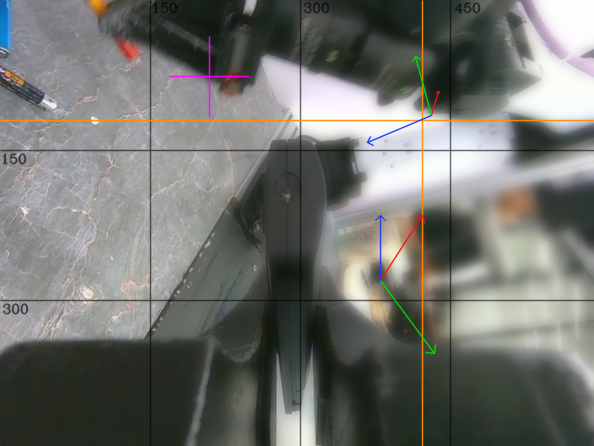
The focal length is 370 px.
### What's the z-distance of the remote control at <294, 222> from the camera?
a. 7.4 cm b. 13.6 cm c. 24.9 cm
a.

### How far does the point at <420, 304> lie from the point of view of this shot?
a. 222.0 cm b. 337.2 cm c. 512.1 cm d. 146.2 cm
b.

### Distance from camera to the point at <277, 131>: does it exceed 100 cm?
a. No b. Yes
a.

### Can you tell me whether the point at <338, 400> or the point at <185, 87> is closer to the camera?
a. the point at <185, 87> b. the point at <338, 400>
b.

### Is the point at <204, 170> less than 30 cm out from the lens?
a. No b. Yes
a.

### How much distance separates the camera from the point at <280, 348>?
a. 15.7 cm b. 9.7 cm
b.

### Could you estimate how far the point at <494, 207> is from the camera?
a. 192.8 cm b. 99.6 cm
b.

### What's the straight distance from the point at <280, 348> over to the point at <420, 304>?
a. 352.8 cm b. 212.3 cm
a.

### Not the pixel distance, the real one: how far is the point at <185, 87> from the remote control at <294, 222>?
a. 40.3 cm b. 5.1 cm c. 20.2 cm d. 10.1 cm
a.

